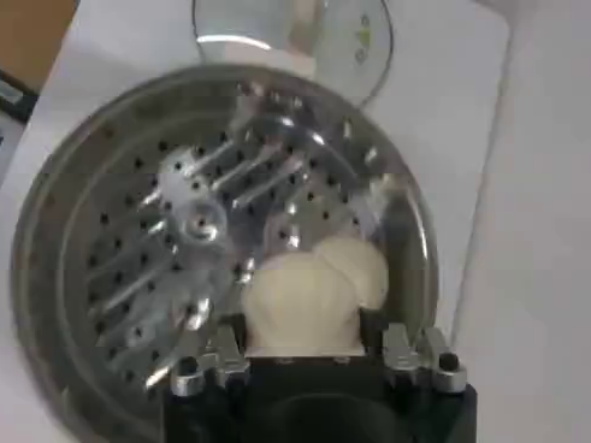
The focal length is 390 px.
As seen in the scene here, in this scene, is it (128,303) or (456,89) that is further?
(456,89)

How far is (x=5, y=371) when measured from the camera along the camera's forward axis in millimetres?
413

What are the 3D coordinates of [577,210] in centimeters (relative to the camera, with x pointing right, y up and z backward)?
(42.3, 1.7, -59.3)

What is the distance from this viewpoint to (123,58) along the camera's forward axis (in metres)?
0.49

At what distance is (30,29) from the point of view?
115.3 cm

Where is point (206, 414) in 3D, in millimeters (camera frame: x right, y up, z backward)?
(-26, -56, -113)

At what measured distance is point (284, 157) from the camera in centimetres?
36.5

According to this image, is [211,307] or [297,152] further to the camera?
[297,152]

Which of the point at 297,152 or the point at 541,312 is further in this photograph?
the point at 541,312

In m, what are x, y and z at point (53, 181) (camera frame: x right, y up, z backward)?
(-0.161, 0.027, -0.255)

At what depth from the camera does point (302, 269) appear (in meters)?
0.20

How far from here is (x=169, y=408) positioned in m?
0.11

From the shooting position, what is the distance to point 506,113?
0.58m

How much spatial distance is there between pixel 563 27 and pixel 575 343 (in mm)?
451

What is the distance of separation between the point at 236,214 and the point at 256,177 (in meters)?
0.04

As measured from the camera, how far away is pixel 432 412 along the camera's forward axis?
0.399ft

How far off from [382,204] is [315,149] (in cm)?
8.2

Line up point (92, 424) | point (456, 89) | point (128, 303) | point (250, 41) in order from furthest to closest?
1. point (456, 89)
2. point (250, 41)
3. point (128, 303)
4. point (92, 424)

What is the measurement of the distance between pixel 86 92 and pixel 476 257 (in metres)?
0.56

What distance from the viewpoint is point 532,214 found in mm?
571

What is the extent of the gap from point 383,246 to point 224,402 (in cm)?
23.8

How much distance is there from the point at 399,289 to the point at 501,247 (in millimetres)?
315

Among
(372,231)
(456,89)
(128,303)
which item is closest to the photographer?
(128,303)
